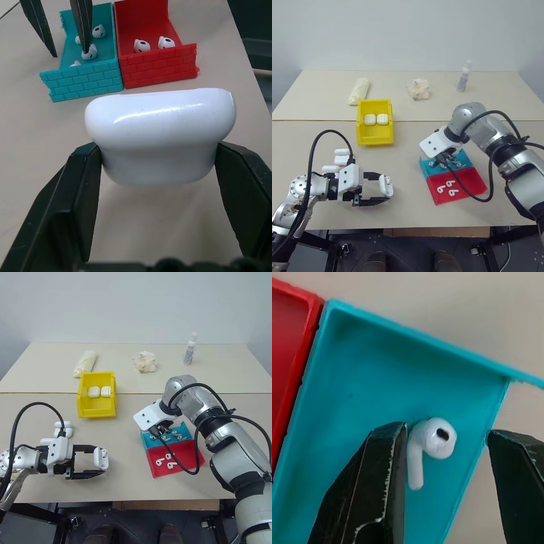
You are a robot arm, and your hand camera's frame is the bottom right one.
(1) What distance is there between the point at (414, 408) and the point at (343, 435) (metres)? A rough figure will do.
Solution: Looks like 0.03m.
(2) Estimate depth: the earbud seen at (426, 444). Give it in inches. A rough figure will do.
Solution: Close to 5in.
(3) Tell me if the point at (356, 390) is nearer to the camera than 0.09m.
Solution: no
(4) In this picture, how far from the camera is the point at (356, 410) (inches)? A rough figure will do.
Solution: The depth is 5in.
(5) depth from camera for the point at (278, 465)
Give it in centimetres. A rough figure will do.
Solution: That's 11cm.
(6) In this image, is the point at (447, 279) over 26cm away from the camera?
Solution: no
